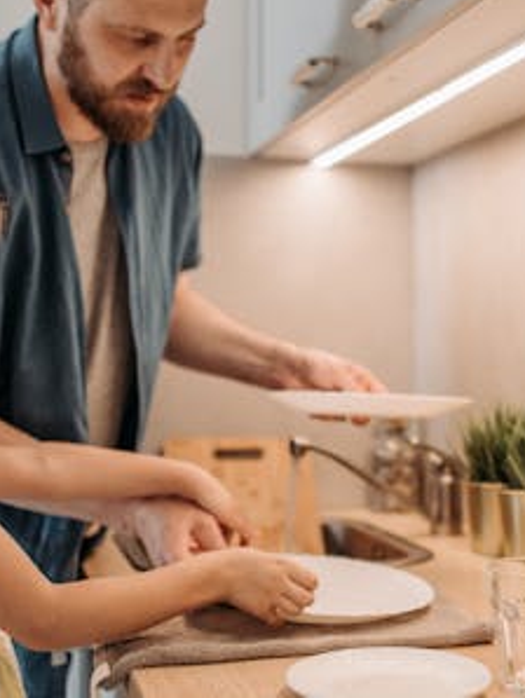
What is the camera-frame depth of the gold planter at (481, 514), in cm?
148.7
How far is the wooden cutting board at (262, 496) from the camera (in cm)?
186.9
